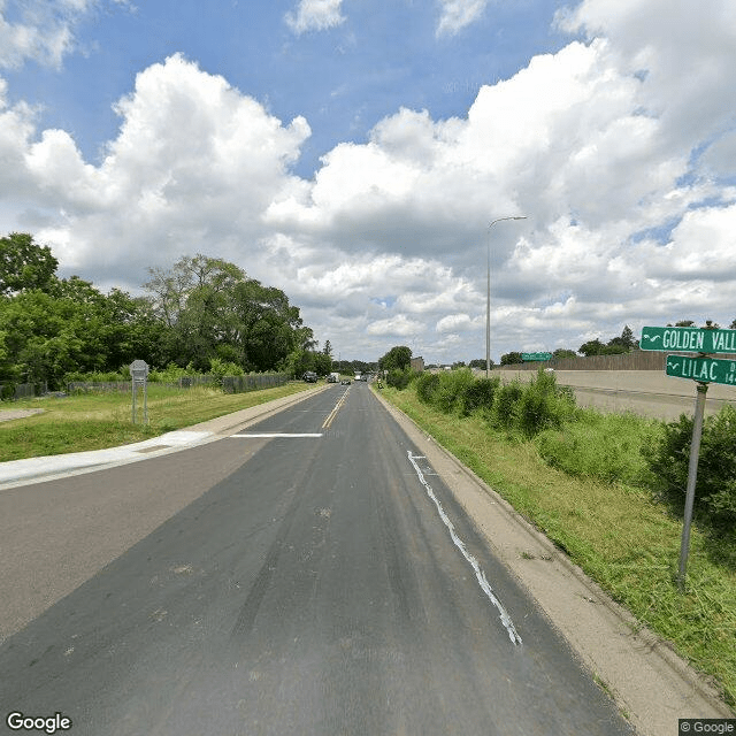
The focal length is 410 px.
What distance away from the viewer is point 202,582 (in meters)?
4.67

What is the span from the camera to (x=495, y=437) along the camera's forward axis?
48.3 ft

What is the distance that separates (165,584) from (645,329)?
6.04m

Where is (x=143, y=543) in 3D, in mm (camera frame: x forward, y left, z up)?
(5742, 3124, -2437)

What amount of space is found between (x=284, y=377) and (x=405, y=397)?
3535 centimetres

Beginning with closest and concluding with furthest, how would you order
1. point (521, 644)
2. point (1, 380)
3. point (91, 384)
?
point (521, 644)
point (1, 380)
point (91, 384)

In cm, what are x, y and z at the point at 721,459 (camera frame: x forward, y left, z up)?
(621, -531, -137)

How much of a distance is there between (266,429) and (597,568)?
14.7 metres

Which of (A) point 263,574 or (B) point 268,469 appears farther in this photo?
(B) point 268,469

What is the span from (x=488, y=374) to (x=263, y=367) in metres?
62.4

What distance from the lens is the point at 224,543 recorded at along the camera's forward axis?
5762 millimetres

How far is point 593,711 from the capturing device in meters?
2.92

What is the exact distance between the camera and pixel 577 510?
7008 millimetres

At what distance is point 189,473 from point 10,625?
20.0 ft

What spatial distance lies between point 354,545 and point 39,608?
11.4ft

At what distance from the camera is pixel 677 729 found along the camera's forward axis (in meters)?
2.79

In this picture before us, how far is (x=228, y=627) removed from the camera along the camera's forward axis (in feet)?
12.5

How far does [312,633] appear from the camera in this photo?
374 cm

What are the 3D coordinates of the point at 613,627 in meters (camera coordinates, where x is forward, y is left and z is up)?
(3.96, -2.36, -2.49)

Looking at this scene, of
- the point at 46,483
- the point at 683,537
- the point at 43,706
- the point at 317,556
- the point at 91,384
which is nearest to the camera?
the point at 43,706

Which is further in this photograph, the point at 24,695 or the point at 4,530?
the point at 4,530

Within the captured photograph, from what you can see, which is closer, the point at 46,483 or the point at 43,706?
the point at 43,706

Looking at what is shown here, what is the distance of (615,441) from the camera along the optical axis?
10.5 metres
